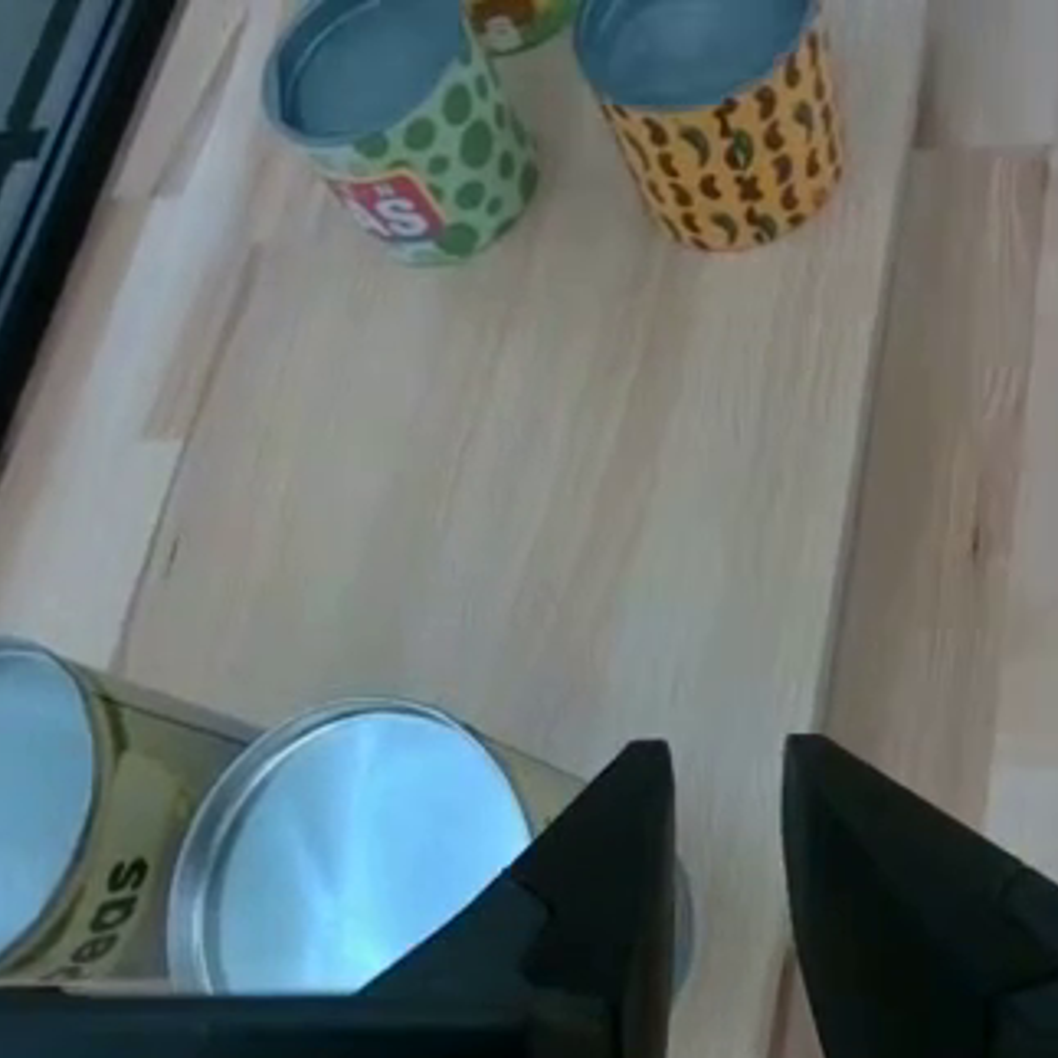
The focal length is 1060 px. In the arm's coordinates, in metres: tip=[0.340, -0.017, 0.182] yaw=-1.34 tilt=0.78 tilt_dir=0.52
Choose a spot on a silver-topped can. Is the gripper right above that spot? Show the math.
Silver-topped can: pixel (21, 774)
Going straight down, the gripper lands at: (869, 940)
Gap right in the image ≈ -0.149 m
Gap up in the image ≈ 0.023 m
Image right, in the arm's axes = (cos(yaw), sin(yaw)) = (cos(-1.34), sin(-1.34)) = (0.229, -0.973)
Image up, in the arm's axes = (-sin(yaw), cos(yaw)) = (0.973, 0.229)
Move = gap right · image right + gap up · image up = -0.149 · (0.229, -0.973) + 0.023 · (0.973, 0.229) = (-0.012, 0.150) m
Goal = tip + move = (0.340, -0.017) + (-0.012, 0.150) = (0.328, 0.133) m
Distance to move = √((-0.012)² + 0.150²) = 0.150 m
Lined up (within 0.02 m)? 0.150 ≥ 0.02, so no
